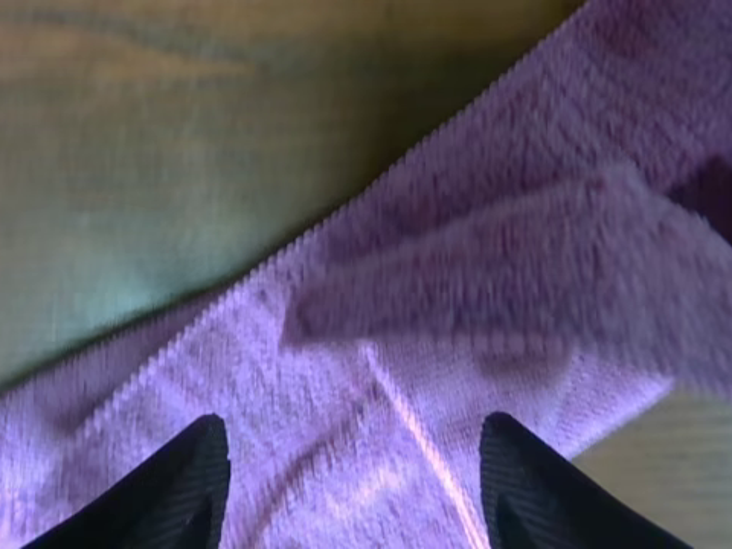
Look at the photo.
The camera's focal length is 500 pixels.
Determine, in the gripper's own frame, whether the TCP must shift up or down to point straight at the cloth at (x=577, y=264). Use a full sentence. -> In the gripper's own frame, pointing straight at the cloth at (x=577, y=264) requires the gripper to move up.
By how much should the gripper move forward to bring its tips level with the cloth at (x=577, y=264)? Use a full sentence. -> Along the tool axis, the cloth at (x=577, y=264) sits beyond the tool tip by 0.8 centimetres.
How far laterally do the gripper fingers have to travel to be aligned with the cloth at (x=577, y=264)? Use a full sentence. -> The side-to-side move that centers the gripper on the cloth at (x=577, y=264) is 4.0 centimetres right.
